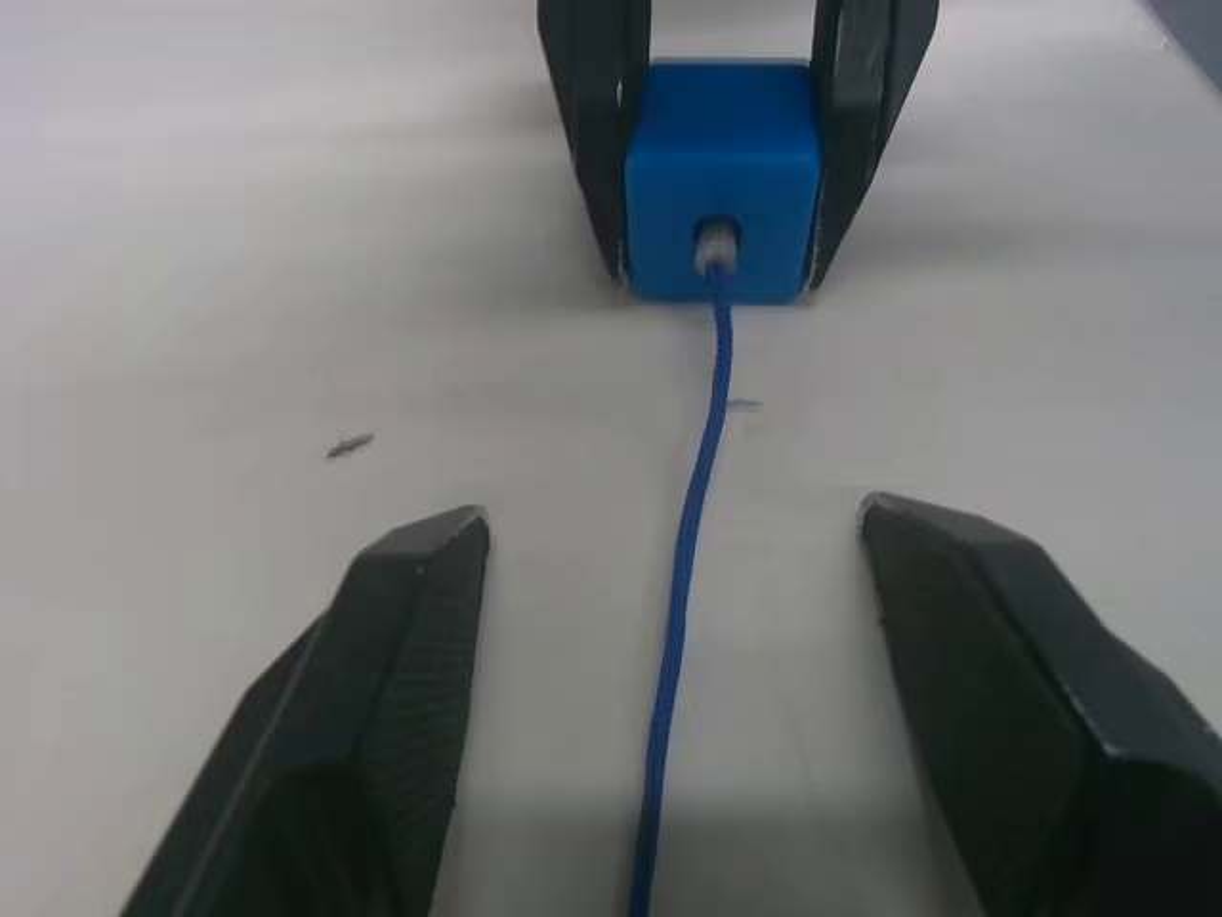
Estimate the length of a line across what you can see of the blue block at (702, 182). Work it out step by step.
Real size ≈ 2.7 cm
Edges: (627, 182), (818, 182)
Apparent size = 818 - 627 = 191 px
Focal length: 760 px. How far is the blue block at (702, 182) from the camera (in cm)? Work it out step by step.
Distance = focal length * real size / apparent size = 760 * 2.7 / 191 = 10.7 cm
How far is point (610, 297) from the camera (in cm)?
13.0
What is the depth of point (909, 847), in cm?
8.4
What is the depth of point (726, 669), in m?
0.092
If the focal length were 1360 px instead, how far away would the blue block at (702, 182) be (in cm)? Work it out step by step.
Distance = focal length * real size / apparent size = 1360 * 2.7 / 191 = 19.2 cm
